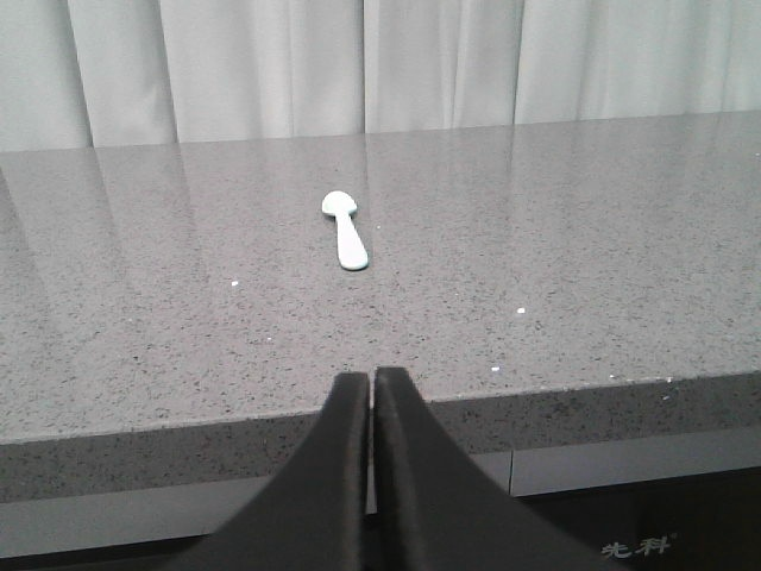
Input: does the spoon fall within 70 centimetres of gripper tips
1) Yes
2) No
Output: 1
